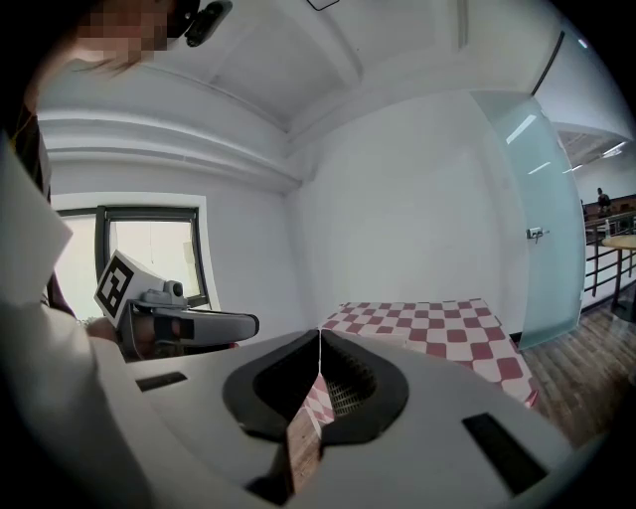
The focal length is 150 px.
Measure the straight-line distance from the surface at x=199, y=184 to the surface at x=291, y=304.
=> 164.2 cm
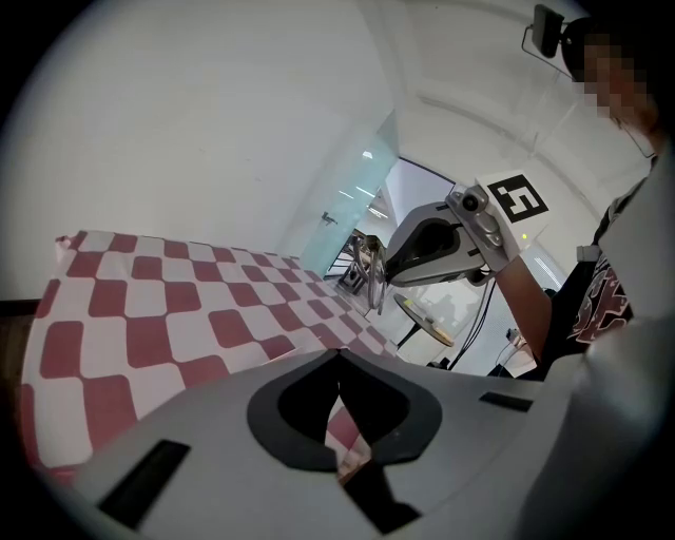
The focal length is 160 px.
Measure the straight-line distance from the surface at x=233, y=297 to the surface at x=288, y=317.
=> 13.6 cm
